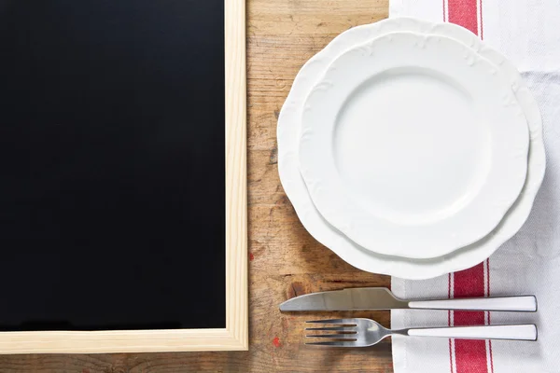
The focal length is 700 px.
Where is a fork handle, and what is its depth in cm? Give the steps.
Position in the image: (479, 332)
Edges: (405, 331), (536, 332)
Apparent span = √((536 - 405)² + (332 - 331)²) = 131 px
True span ≈ 11.8 cm
Distance = focal length × true span / apparent span = 700 × 11.8 / 131 = 63.1 cm
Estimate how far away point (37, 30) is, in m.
0.650
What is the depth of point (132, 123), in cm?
64.7
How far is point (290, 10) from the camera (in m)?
0.671
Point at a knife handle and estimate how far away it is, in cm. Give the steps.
Position in the image: (480, 304)
Edges: (408, 304), (536, 303)
Apparent span = √((536 - 408)² + (304 - 303)²) = 128 px
True span ≈ 11.6 cm
Distance = focal length × true span / apparent span = 700 × 11.6 / 128 = 63.4 cm
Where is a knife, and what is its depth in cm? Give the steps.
Position in the image: (394, 302)
Edges: (284, 302), (536, 304)
Apparent span = √((536 - 284)² + (304 - 302)²) = 252 px
True span ≈ 23.1 cm
Distance = focal length × true span / apparent span = 700 × 23.1 / 252 = 64.2 cm
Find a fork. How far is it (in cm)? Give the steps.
Position in the image: (378, 332)
Edges: (305, 336), (535, 332)
Apparent span = √((535 - 305)² + (336 - 332)²) = 230 px
True span ≈ 21.0 cm
Distance = focal length × true span / apparent span = 700 × 21.0 / 230 = 63.9 cm
